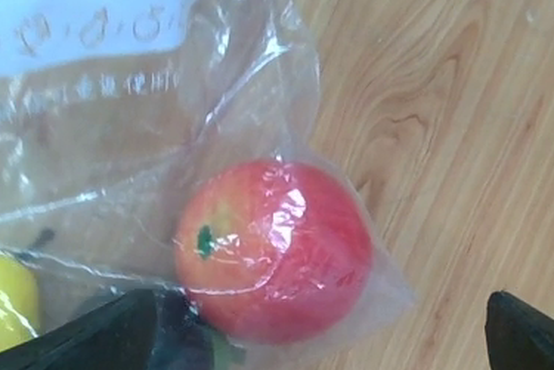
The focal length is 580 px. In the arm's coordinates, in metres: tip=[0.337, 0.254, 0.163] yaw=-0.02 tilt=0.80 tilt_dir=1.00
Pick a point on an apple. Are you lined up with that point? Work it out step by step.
Apple: pixel (274, 241)
Where the gripper would land if lowered straight down: (229, 241)
Gap right in the picture ~ 0.015 m
Gap up in the picture ~ 0.000 m
Picture right, in the arm's axes = (cos(yaw), sin(yaw)) = (cos(-0.02), sin(-0.02)) = (1.000, -0.020)
Picture up, in the arm's axes = (-sin(yaw), cos(yaw)) = (0.020, 1.000)
Move = gap right * picture right + gap up * picture up = 0.015 * (1.000, -0.020) + 0.000 * (0.020, 1.000) = (0.015, 0.000) m
New position = tip + move = (0.337, 0.254) + (0.015, 0.000) = (0.352, 0.254) m
Distance to move = sqrt(0.015**2 + 0.000**2) = 0.015 m
Lined up (within 0.02 m)? 0.015 < 0.02, so yes
